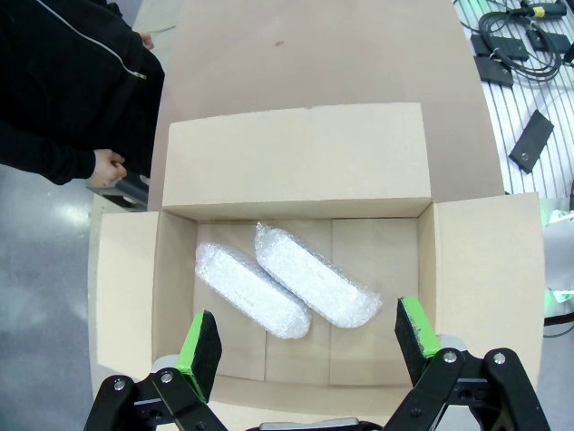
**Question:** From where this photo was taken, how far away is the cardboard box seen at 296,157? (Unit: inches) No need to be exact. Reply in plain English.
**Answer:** 15 in from the camera.

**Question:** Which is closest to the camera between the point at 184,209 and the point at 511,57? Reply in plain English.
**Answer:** The point at 184,209, by the look of it.

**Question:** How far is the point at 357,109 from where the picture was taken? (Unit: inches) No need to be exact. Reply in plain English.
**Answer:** The camera is 15 in from the point at 357,109.

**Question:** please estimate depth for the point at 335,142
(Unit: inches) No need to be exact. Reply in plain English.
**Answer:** The point at 335,142 sits about 15 in away.

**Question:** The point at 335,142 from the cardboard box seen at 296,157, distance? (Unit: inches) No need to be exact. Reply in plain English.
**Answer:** Roughly 2 in.

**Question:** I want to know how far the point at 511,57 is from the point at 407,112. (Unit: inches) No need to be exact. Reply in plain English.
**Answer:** About 20 in apart.

